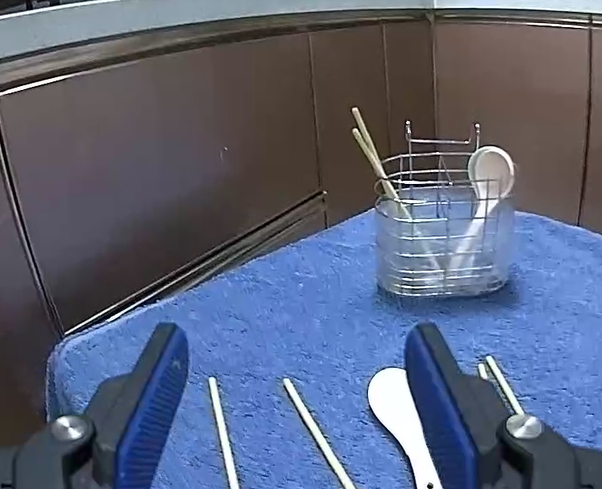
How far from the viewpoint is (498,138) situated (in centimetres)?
125.6

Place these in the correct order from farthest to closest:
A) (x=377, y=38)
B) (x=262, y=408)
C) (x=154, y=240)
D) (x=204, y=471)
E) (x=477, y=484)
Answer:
(x=377, y=38), (x=154, y=240), (x=262, y=408), (x=204, y=471), (x=477, y=484)

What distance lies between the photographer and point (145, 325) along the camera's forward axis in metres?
0.481

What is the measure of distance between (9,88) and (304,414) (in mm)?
423

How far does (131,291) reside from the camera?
614mm

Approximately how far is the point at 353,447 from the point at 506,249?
26.4 centimetres

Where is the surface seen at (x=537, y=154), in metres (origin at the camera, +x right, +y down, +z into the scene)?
(0.645, -0.236, 1.202)

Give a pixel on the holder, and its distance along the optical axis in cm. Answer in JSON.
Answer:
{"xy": [444, 238], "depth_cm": 46.5}

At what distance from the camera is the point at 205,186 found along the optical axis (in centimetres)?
68.3

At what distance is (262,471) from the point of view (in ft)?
1.046

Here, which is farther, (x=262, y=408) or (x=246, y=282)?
(x=246, y=282)

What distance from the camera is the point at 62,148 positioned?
0.489m

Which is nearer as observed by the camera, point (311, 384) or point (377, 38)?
point (311, 384)

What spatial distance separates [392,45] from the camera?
1.052m

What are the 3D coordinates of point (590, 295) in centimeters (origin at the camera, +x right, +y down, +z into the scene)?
(31.3, 6.2, 46.1)

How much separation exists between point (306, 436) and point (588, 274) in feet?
1.229

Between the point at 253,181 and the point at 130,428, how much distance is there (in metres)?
0.701

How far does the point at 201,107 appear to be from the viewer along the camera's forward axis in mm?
645
